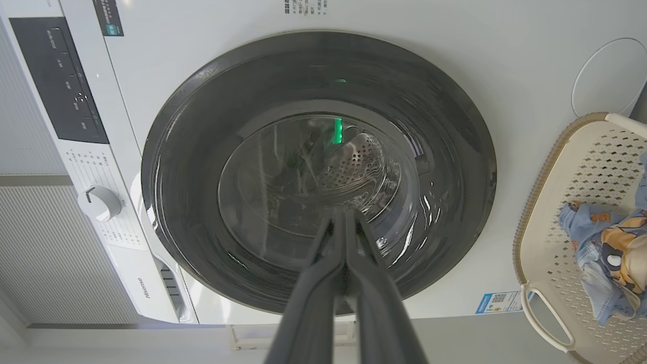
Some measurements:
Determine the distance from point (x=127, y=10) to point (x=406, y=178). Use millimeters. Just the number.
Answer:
395
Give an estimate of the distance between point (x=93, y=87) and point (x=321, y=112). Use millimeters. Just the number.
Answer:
265
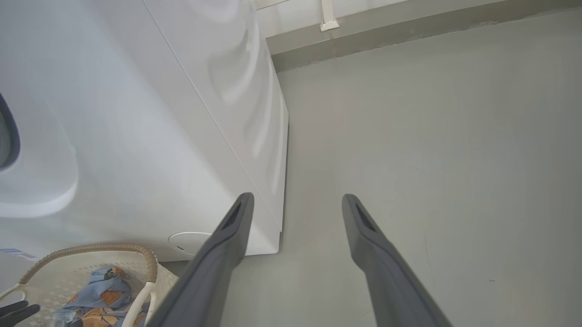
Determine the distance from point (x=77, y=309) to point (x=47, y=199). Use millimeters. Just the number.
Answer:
171
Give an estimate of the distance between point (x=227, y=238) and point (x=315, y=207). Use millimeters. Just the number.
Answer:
373
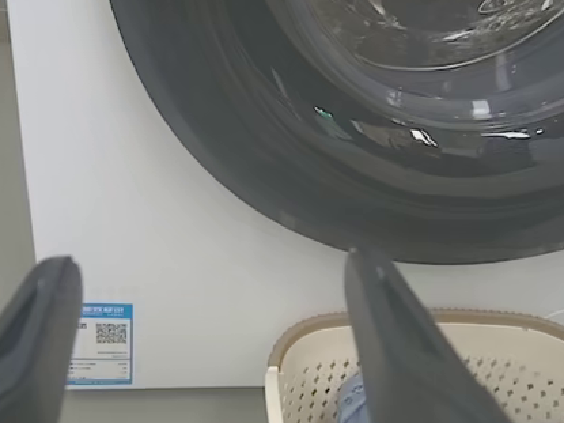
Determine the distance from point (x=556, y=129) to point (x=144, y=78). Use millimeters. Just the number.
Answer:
282
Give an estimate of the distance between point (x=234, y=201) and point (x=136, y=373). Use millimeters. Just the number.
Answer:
204
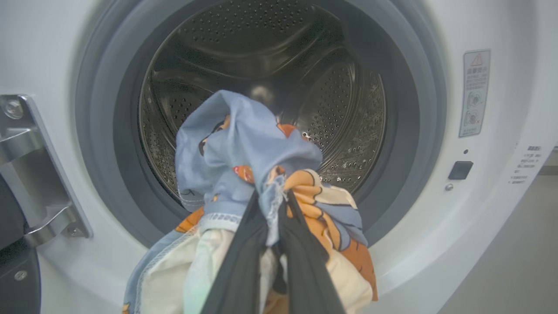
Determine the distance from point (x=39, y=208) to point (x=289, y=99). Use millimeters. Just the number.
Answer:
412
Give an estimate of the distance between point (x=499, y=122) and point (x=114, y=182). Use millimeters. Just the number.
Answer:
346
